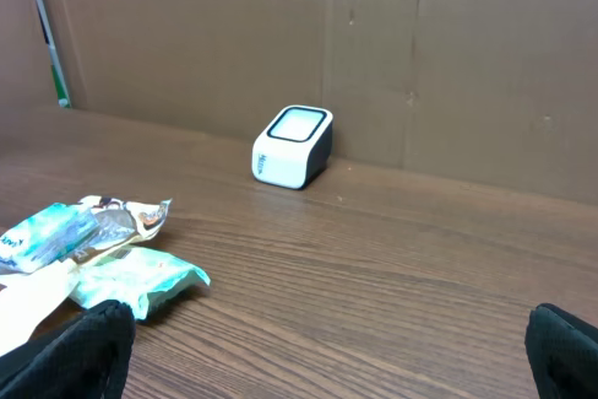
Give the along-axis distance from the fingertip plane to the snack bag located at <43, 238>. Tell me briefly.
22.0 cm ahead.
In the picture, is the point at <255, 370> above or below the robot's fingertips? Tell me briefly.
The point at <255, 370> appears below the robot's fingertips in the picture.
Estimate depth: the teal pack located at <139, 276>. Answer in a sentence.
It's about 34.5 cm away.
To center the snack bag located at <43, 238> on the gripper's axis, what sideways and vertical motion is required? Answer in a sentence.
Move the gripper 26.2 cm left and 12.3 cm down.
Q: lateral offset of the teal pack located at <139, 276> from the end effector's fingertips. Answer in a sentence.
That's 17.5 cm left.
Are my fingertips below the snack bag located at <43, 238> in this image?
Yes.
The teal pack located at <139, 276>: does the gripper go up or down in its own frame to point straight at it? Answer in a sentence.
It's down.
